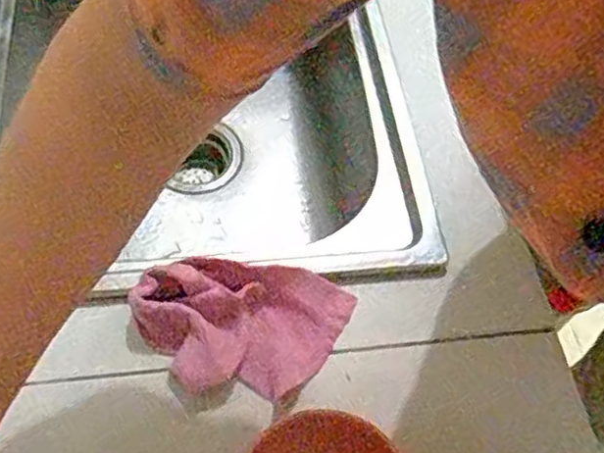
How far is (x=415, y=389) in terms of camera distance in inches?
17.89

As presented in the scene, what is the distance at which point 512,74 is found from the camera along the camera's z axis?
10.65 inches

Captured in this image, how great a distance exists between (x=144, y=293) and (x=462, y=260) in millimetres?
244

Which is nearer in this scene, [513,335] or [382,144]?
[513,335]

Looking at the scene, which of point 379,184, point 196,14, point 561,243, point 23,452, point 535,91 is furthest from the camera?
point 379,184

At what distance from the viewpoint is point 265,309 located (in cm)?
46.1

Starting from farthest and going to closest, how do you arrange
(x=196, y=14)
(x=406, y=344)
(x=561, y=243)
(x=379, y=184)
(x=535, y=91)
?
(x=379, y=184)
(x=406, y=344)
(x=561, y=243)
(x=535, y=91)
(x=196, y=14)

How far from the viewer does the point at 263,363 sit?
445 mm

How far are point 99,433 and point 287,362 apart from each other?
135 mm

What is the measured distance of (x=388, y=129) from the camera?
0.539 m

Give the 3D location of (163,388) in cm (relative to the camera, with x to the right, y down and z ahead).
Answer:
(-9.6, 11.2, 44.2)

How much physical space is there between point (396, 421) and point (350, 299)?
92 mm

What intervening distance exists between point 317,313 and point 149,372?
4.96 inches

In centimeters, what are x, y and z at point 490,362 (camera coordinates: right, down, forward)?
(13.4, 9.7, 46.9)

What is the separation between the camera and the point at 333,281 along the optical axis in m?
0.484

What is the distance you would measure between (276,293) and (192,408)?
9.9cm

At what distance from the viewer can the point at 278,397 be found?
0.437 m

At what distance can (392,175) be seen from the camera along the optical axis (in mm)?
531

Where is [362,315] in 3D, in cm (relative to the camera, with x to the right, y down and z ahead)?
(4.4, 6.5, 47.8)

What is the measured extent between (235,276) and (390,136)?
18.0cm

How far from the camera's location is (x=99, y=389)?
438mm

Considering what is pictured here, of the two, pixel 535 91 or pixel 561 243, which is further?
pixel 561 243

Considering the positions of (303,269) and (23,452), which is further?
(303,269)
